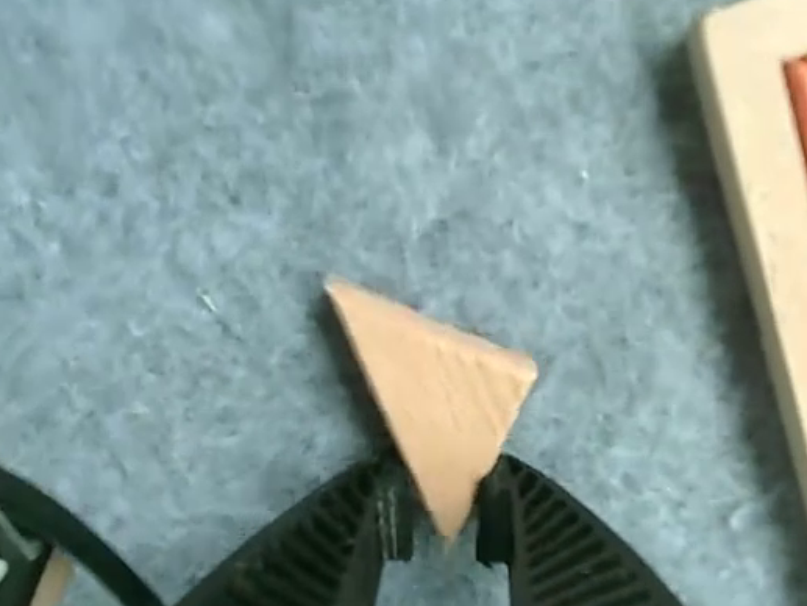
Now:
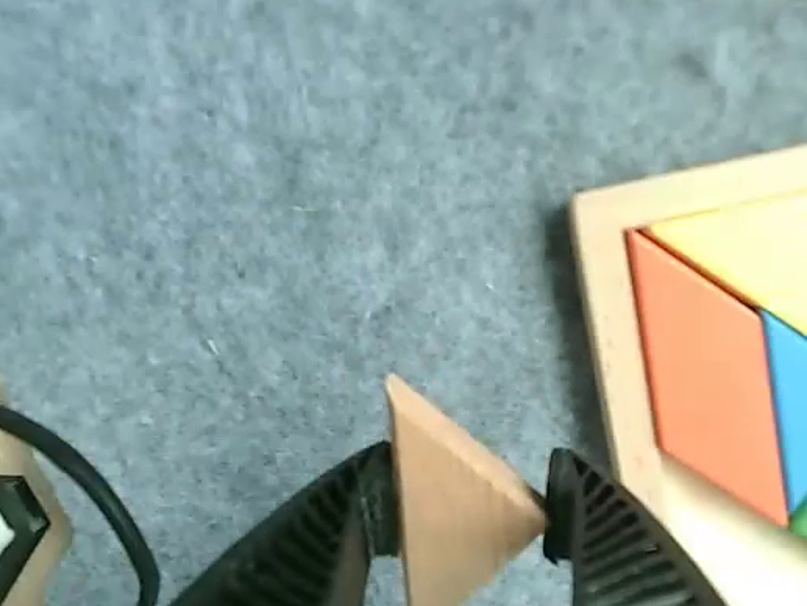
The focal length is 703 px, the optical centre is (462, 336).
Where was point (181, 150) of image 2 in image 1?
[130, 35]
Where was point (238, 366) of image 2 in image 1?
[247, 325]
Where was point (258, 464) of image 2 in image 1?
[294, 452]
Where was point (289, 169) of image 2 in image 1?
[280, 40]
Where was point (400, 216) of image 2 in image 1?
[444, 87]
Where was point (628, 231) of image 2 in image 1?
[788, 62]
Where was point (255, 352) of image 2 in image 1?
[269, 303]
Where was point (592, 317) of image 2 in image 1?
[742, 198]
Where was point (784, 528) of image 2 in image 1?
out of view
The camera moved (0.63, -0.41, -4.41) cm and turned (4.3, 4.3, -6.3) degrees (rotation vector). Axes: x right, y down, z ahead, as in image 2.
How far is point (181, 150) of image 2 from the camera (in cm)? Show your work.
Same point in image 1: (130, 35)
Lens distortion: small
Without the rotation = (130, 35) rotated by (-4.3, -4.3, 6.3) degrees = (108, 49)
Parallax in y = 49 − 150 = -101 px
Pixels from centre = 49 − 336 = -287 px
Depth = (focal length × move down − pixels from centre × move ahead) ÷ parallax = (703 × (-0.41) − (-287) × (-4.41)) ÷ (-101) = (-288.23 − 1265.67) ÷ (-101) = -1553.9 ÷ (-101) = 15.4 cm
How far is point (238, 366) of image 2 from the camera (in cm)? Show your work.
Same point in image 1: (247, 325)
Lens distortion: small
Without the rotation = (247, 325) rotated by (-4.3, -4.3, 6.3) degrees = (187, 351)
Parallax in x = 187 − 238 = -51 px
Pixels from centre = 187 − 462 = -275 px
Depth = (focal length × move right − pixels from centre × move ahead) ÷ parallax = (703 × 0.63 − (-275) × (-4.41)) ÷ (-51) = (442.89 − 1212.75) ÷ (-51) = -769.86 ÷ (-51) = 15.1 cm
